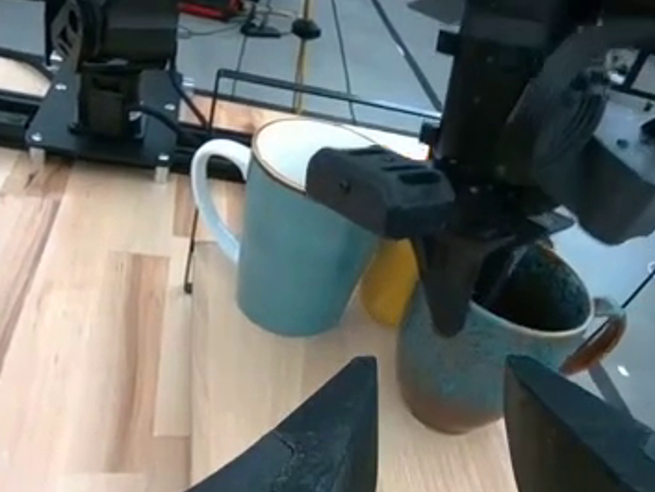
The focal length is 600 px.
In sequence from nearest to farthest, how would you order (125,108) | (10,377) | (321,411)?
(321,411), (10,377), (125,108)

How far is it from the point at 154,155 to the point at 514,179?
41.3 cm

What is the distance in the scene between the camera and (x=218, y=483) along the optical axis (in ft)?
0.204

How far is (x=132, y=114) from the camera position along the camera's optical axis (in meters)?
0.589

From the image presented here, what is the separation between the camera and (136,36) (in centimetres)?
53.1

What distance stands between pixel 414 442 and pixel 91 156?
387mm

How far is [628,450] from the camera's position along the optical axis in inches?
2.57

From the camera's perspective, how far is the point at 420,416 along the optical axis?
0.373 metres

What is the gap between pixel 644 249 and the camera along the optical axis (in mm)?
2484

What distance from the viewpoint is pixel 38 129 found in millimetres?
568

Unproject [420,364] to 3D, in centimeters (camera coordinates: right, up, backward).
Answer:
(5.5, -7.0, -34.7)

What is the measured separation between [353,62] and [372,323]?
302.9 centimetres

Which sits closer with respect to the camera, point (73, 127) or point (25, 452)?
point (25, 452)

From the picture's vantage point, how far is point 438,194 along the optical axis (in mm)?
232

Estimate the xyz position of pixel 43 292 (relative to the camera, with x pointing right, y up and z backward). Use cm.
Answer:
(-20.0, -3.4, -44.8)

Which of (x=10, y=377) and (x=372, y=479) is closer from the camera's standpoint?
(x=372, y=479)

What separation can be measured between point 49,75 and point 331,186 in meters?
0.558
